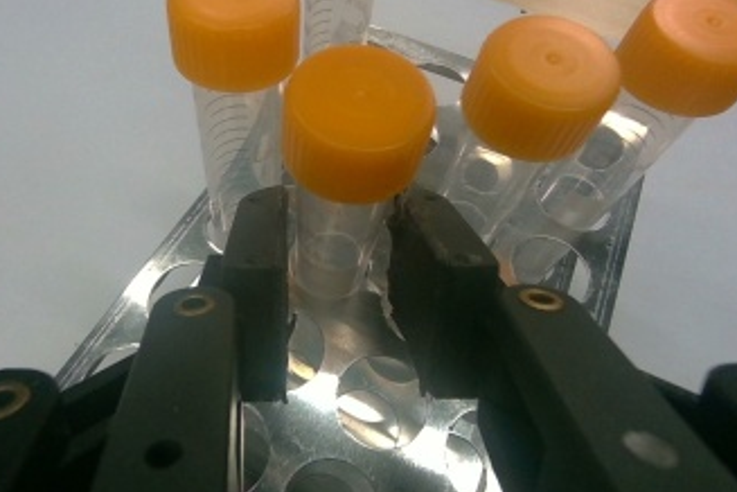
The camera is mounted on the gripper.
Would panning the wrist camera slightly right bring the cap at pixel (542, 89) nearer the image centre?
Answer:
yes
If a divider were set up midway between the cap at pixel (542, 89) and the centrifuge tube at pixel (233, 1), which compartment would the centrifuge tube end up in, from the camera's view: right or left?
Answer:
left
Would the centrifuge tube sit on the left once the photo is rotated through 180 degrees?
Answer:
no
